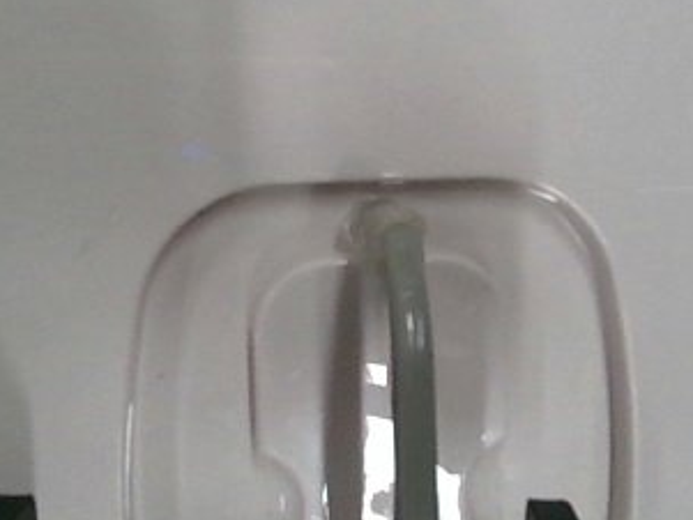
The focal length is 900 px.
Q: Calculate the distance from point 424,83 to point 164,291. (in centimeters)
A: Around 6.0 cm
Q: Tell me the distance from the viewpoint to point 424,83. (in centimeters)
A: Around 15.9 cm
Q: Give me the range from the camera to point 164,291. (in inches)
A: Around 6.3 in
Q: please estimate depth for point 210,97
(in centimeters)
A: Around 15.4 cm
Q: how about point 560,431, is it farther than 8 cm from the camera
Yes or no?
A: Yes
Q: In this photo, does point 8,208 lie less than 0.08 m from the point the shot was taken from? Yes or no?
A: No
